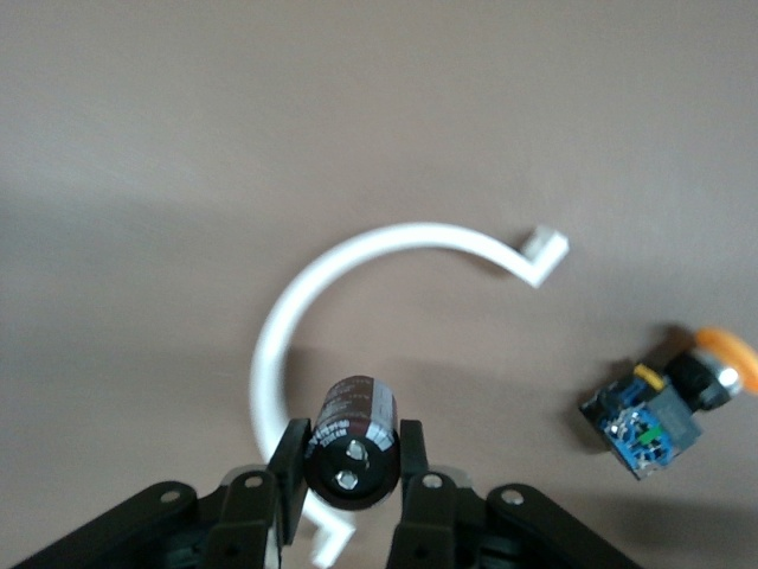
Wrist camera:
How far into the scene is the capacitor @ (353, 445), counting from the camera?
=> 142 mm.
How wide do my fingers need to spread to hold the capacitor @ (353, 445)?
=> 28 mm.
